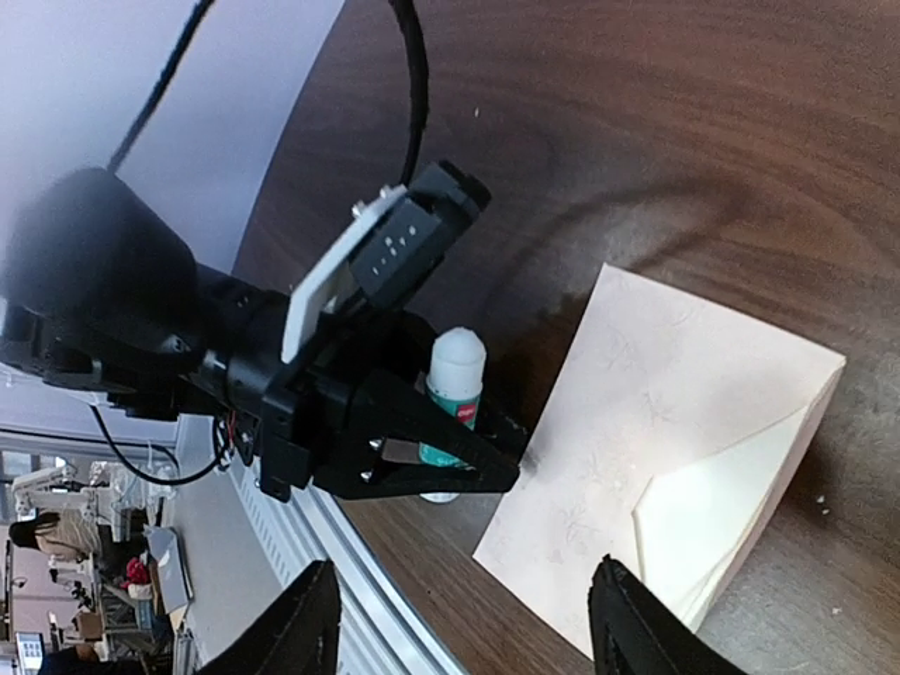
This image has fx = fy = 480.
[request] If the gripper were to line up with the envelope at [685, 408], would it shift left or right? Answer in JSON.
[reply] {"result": "right"}
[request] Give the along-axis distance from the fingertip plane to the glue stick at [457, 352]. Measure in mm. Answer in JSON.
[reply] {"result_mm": 102}
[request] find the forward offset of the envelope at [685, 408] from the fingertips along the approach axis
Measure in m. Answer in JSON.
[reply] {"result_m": 0.084}
